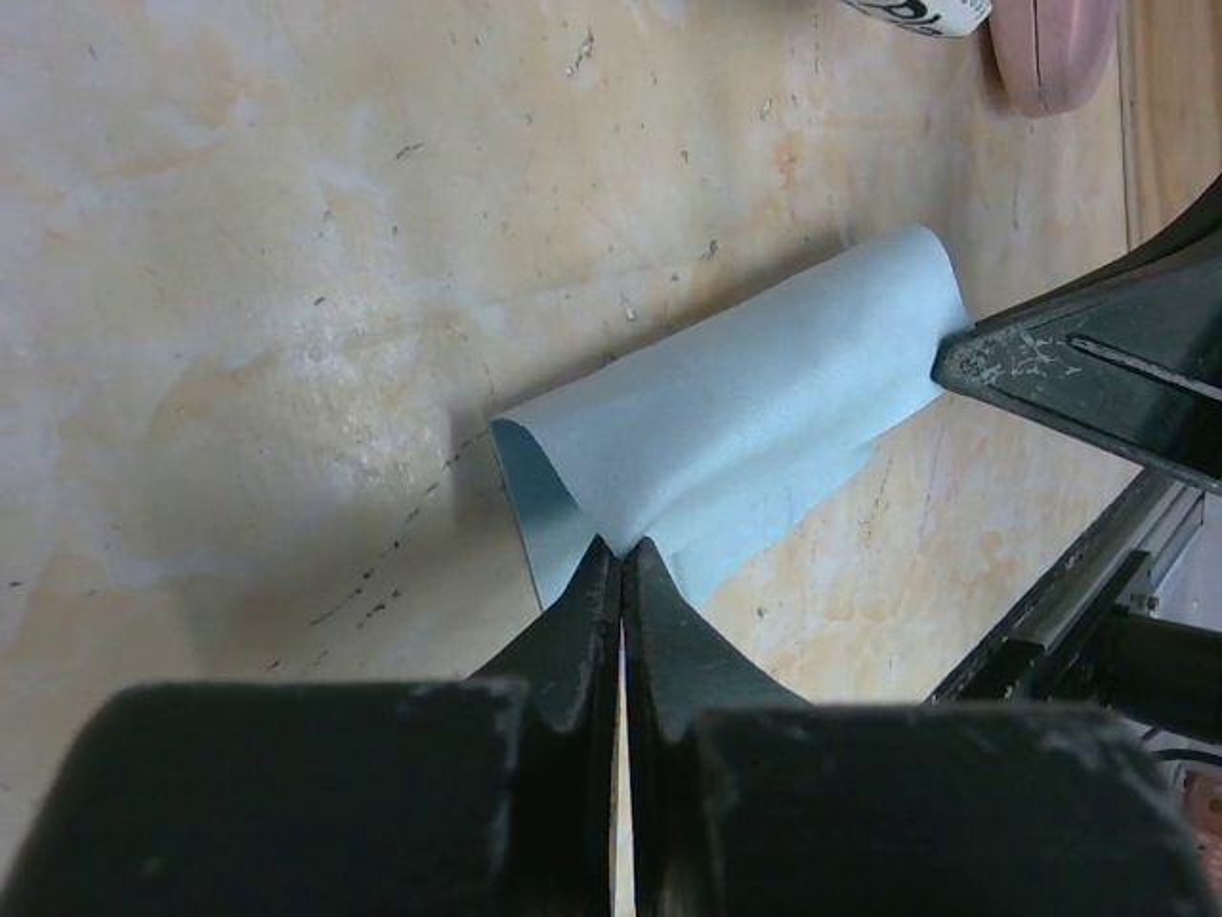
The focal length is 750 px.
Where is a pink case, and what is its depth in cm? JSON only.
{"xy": [1051, 42], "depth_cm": 24.8}
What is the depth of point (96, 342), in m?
0.100
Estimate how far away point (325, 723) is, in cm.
3.3
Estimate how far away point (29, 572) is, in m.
0.098
